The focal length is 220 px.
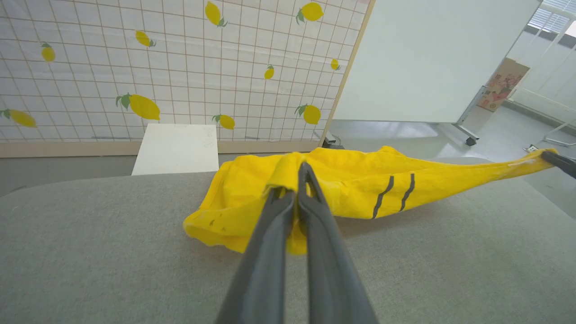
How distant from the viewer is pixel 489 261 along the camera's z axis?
0.981 feet

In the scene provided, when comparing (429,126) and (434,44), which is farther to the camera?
(429,126)

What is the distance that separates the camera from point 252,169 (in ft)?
1.053

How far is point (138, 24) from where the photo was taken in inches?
21.40

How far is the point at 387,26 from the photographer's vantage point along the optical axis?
92.1 centimetres

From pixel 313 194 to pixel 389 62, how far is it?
116.4cm

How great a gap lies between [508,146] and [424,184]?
2.128 metres

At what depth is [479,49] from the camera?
1157 mm

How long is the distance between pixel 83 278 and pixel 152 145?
0.533m

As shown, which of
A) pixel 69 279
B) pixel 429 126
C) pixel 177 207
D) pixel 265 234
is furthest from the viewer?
pixel 429 126

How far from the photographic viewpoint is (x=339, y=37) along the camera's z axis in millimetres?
718

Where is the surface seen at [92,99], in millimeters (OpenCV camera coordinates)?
(-577, -162, 626)

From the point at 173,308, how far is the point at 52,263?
0.437 ft

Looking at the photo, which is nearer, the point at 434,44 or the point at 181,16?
the point at 181,16

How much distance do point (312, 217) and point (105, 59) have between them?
0.756 m

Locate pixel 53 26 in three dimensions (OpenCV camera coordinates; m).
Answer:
(-0.564, -0.309, 0.491)

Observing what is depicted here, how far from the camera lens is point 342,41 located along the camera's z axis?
72.9 centimetres

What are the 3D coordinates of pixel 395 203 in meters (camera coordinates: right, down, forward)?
(0.121, 0.055, 0.244)

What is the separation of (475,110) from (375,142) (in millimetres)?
1808

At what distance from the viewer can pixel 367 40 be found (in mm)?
935

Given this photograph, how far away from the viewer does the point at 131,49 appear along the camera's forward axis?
0.575 m

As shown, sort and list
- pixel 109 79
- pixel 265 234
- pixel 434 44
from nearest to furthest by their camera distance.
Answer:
pixel 265 234 → pixel 109 79 → pixel 434 44

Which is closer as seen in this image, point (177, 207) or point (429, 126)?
point (177, 207)
